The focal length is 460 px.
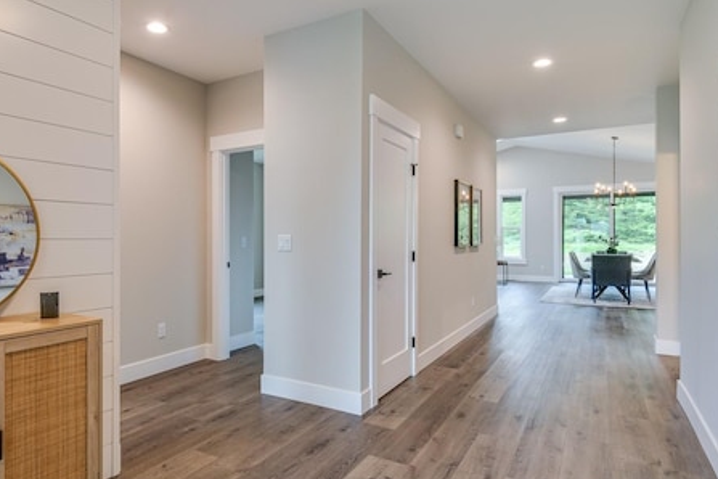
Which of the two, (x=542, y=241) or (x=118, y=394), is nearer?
(x=118, y=394)

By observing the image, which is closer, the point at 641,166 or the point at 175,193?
the point at 175,193

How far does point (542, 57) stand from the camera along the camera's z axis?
4037 mm

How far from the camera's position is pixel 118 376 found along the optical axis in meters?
2.14

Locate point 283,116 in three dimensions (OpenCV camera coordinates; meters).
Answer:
(-0.56, -0.90, 3.31)

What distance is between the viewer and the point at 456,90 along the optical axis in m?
4.93

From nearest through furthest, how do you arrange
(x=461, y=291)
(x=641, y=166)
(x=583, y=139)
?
(x=461, y=291) → (x=583, y=139) → (x=641, y=166)

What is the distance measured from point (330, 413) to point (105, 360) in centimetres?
154

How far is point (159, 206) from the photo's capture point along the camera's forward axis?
3.84 m

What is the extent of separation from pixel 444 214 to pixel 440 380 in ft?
5.49

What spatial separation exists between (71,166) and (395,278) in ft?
7.88

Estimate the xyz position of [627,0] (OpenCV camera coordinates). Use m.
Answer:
(1.71, -1.54, 3.10)

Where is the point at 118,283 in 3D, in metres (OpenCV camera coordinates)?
(-1.16, 0.21, 2.14)

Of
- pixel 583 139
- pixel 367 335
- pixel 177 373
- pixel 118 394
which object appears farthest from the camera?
pixel 583 139

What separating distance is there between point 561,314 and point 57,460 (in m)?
6.92

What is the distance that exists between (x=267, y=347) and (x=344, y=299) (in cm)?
76

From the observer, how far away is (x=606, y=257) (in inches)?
339

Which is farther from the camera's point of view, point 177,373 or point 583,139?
point 583,139

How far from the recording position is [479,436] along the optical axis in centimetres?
288

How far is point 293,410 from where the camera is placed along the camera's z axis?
3.14m

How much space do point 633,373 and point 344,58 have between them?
3567mm

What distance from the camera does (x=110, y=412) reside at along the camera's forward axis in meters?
2.09

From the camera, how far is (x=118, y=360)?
7.04 ft
